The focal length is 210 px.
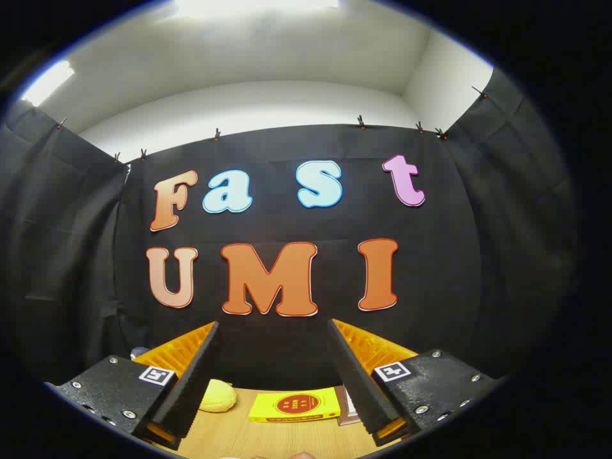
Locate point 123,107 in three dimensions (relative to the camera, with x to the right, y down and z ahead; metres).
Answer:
(-2.069, -1.787, 1.332)

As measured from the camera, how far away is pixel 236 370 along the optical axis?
0.607 meters

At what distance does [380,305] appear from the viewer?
69.0 cm

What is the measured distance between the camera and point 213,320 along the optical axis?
683mm

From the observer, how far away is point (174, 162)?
0.937 metres

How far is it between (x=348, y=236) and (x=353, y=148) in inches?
18.81

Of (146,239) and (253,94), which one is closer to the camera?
(146,239)

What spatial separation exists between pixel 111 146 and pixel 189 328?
1.936m

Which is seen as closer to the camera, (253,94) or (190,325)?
(190,325)

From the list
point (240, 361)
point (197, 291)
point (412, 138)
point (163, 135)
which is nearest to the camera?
point (240, 361)

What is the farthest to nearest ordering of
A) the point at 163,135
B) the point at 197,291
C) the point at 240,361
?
the point at 163,135
the point at 197,291
the point at 240,361

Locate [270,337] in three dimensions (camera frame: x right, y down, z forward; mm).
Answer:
(-114, 450, 659)

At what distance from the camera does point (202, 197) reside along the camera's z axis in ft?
2.793

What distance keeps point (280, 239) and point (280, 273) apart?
0.474 ft

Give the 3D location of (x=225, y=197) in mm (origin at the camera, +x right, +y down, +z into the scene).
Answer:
(-343, -163, 846)

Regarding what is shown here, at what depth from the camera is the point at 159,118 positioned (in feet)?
3.926

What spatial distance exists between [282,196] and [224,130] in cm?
73.1

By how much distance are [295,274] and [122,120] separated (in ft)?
8.210

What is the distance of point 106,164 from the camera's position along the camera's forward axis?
808mm

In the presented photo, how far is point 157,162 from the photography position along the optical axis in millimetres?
953

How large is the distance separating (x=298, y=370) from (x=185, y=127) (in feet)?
5.655

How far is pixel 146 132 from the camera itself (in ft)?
3.778

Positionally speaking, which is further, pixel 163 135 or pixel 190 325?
pixel 163 135
